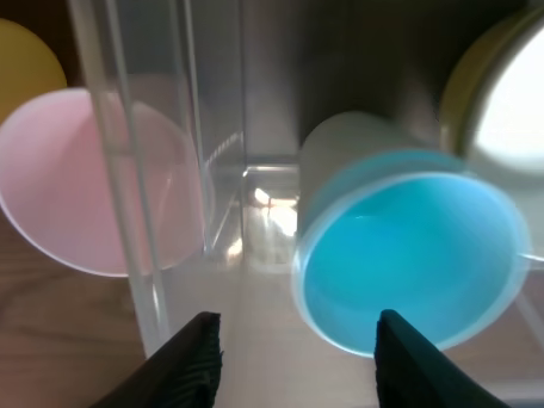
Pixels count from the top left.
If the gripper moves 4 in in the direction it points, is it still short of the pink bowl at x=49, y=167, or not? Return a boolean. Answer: False
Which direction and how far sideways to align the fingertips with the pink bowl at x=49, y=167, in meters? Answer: 0.095 m to the left
